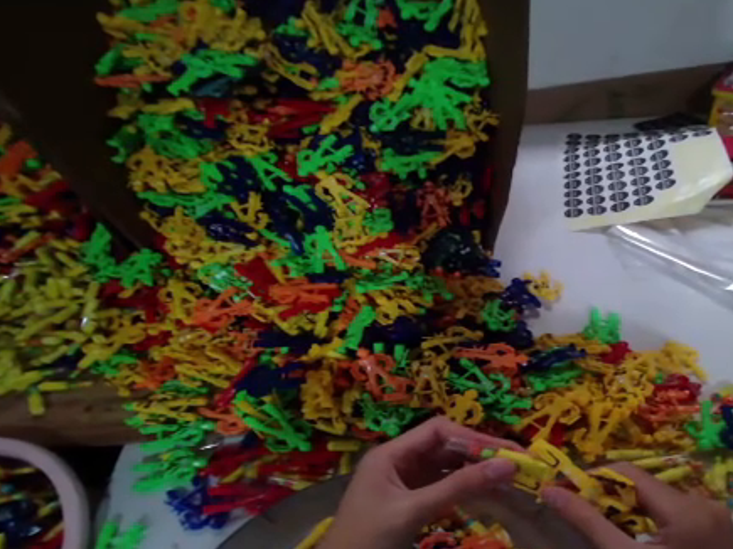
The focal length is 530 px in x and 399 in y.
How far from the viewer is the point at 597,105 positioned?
3.674ft

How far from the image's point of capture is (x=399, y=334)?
23.16 inches

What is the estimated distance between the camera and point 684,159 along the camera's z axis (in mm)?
830

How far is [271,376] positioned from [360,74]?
47.8 centimetres

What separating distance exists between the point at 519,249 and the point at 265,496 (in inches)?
22.97

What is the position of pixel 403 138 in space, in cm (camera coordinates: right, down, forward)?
(5.4, -22.1, 71.8)

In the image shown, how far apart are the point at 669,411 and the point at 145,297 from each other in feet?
2.192

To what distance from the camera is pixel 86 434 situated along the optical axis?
0.661 m

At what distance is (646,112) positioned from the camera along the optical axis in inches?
42.72

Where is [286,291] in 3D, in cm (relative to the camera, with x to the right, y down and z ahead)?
(-8.8, 3.2, 66.3)

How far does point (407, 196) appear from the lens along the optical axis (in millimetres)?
727

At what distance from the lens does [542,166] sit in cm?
102.0

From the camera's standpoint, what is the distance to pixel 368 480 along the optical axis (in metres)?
0.284

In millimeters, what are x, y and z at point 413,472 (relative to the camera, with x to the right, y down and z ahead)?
(27, 158, 299)

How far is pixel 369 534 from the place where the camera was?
25.3cm
